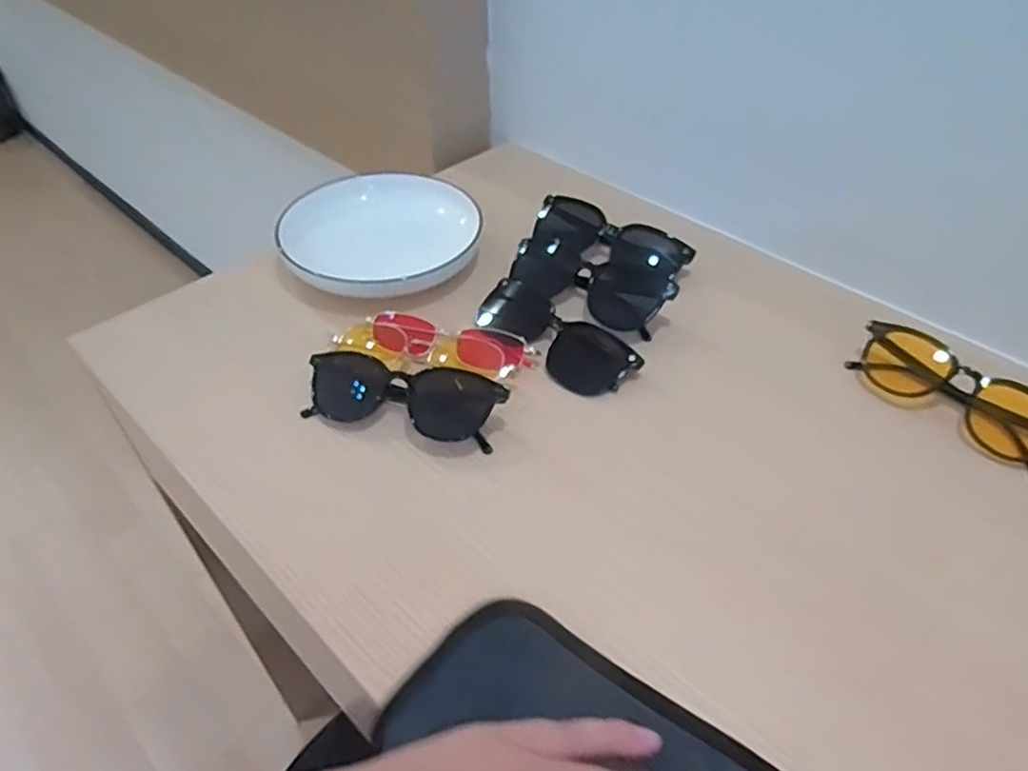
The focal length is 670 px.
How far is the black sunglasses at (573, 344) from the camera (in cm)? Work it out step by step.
Edge pixels: (488, 294), (621, 383)
Actual size ~ 12.1 cm
Apparent size = sqrt((621 - 488)**2 + (383 - 294)**2) = 160 px
Depth = focal length * actual size / apparent size = 670 * 12.1 / 160 = 50.7 cm
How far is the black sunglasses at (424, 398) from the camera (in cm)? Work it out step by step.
Edge pixels: (310, 360), (508, 399)
Actual size ~ 13.9 cm
Apparent size = sqrt((508 - 310)**2 + (399 - 360)**2) = 202 px
Depth = focal length * actual size / apparent size = 670 * 13.9 / 202 = 46.1 cm
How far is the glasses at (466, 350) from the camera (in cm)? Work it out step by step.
Edge pixels: (372, 325), (535, 361)
Actual size ~ 12.6 cm
Apparent size = sqrt((535 - 372)**2 + (361 - 325)**2) = 167 px
Depth = focal length * actual size / apparent size = 670 * 12.6 / 167 = 50.6 cm
